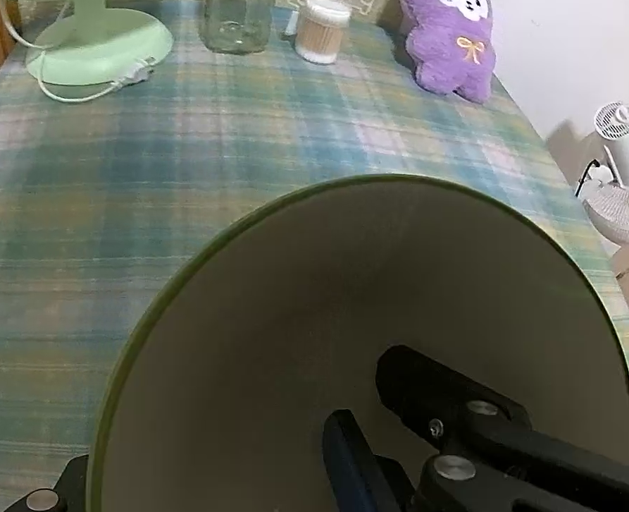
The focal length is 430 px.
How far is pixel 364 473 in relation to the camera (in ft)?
0.28

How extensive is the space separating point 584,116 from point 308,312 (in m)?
0.97

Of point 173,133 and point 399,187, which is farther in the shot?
point 173,133

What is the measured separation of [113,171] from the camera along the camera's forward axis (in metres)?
0.32

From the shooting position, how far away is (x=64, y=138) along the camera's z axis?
1.064 ft

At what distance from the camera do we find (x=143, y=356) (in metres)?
0.07

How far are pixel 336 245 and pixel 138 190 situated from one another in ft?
0.85

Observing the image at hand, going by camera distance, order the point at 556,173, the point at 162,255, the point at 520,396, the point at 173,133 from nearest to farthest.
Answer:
the point at 520,396
the point at 162,255
the point at 173,133
the point at 556,173

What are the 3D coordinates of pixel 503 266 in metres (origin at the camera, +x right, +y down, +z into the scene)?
(0.048, 0.002, 0.102)

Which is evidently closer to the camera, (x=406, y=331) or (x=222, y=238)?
(x=222, y=238)

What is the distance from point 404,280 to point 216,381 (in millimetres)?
54

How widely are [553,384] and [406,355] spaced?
0.04 meters

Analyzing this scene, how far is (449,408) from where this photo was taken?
92 millimetres

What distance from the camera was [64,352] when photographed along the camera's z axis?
8.84 inches

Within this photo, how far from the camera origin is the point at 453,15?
1.546ft

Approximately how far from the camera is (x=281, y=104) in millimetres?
417

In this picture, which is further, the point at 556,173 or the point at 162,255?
the point at 556,173

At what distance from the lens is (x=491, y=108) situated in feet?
1.81

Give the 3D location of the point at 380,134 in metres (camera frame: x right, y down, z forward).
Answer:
(0.070, -0.124, 0.430)

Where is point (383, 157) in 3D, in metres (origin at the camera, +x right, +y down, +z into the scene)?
(0.068, -0.094, 0.408)

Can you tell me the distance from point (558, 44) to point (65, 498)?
87.4 cm

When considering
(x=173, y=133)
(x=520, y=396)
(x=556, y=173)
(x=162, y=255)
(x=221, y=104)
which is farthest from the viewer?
(x=556, y=173)

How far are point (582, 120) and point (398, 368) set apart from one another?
956 mm
